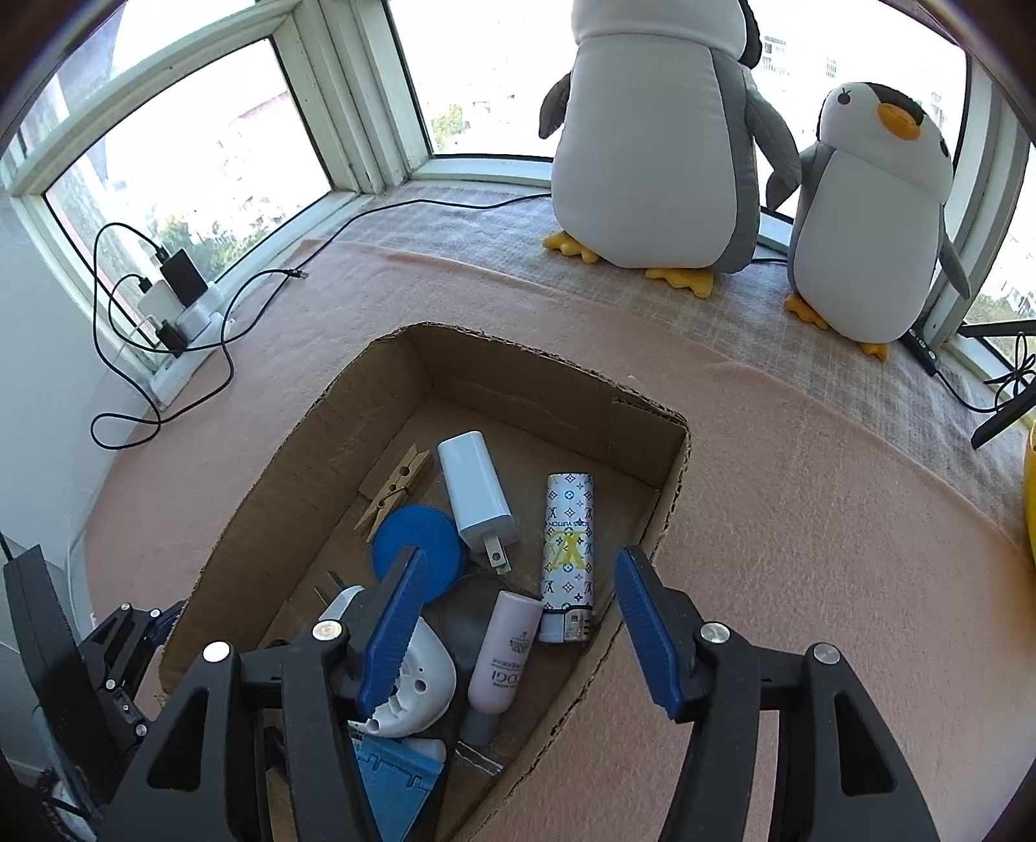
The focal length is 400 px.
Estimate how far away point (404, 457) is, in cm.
21.2
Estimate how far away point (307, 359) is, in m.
0.30
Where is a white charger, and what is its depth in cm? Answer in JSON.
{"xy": [487, 527], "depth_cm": 16.5}
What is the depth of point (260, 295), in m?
0.39
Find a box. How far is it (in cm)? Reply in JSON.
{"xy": [426, 384], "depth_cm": 24.4}
